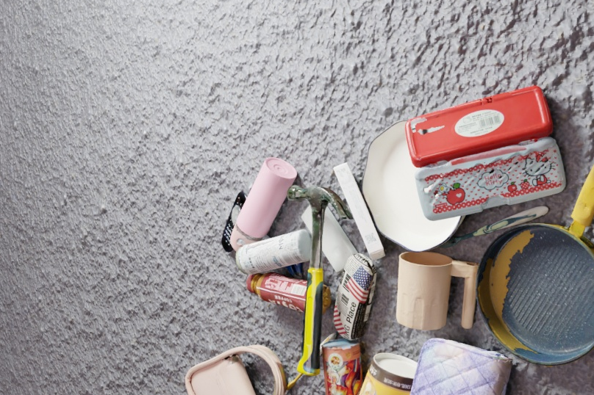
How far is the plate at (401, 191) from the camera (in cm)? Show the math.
Edges: (372, 141), (437, 247)
Actual span parallel to the image plane: about 19.3 cm
Span in the image = sqrt((437 - 372)^2 + (247 - 141)^2) = 124 px
Focal length: about 670 px
Depth = focal length * actual span / span in the image = 670 * 19.3 / 124 = 104.3 cm
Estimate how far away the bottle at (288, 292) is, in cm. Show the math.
Edges: (245, 281), (331, 304)
Actual span parallel to the image plane: about 16.4 cm
Span in the image = sqrt((331 - 245)^2 + (304 - 281)^2) = 89 px
Depth = focal length * actual span / span in the image = 670 * 16.4 / 89 = 123.5 cm
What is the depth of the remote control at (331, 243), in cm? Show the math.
Edges: (306, 206), (344, 266)
Actual span parallel to the image plane: about 12.6 cm
Span in the image = sqrt((344 - 306)^2 + (266 - 206)^2) = 71 px
Depth = focal length * actual span / span in the image = 670 * 12.6 / 71 = 118.9 cm
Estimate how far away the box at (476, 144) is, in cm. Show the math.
Edges: (415, 178), (557, 142)
Actual span parallel to the image plane: about 20.2 cm
Span in the image = sqrt((557 - 415)^2 + (178 - 142)^2) = 146 px
Depth = focal length * actual span / span in the image = 670 * 20.2 / 146 = 92.7 cm
